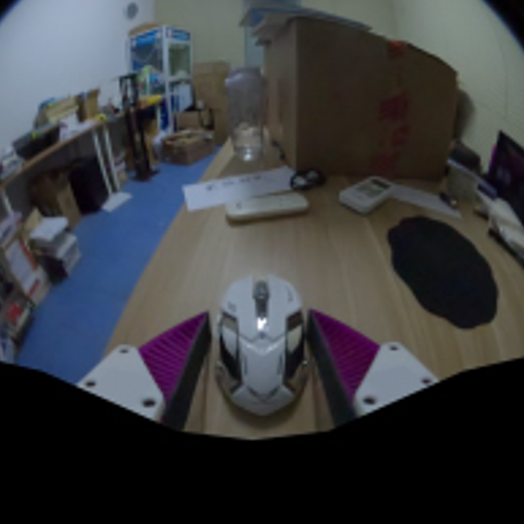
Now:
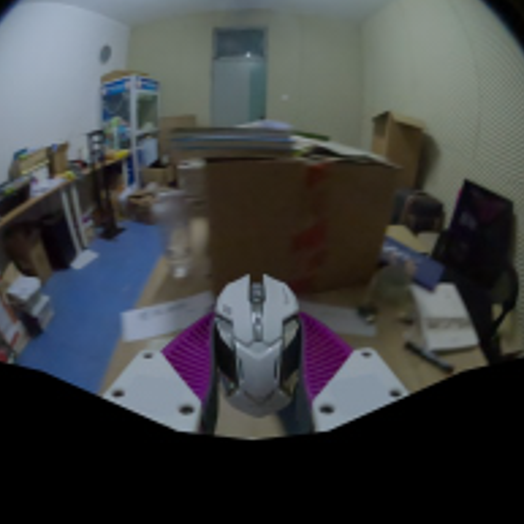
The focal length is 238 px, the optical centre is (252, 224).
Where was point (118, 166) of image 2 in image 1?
[151, 112]
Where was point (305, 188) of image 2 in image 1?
[388, 58]
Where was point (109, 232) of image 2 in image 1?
[143, 174]
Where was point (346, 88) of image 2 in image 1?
hidden
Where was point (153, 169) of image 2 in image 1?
[188, 113]
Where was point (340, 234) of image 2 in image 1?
[419, 113]
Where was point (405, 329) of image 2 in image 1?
[484, 221]
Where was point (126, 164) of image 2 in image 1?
[159, 109]
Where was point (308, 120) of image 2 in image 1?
hidden
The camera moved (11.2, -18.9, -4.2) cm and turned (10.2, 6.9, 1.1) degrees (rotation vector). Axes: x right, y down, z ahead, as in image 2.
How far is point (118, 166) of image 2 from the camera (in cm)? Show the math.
Same point in image 1: (151, 112)
Lens distortion: too large to triangulate
Estimated depth: about 270.2 cm
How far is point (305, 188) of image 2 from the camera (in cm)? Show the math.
Same point in image 1: (388, 58)
Lens distortion: too large to triangulate
Estimated depth: about 42.2 cm
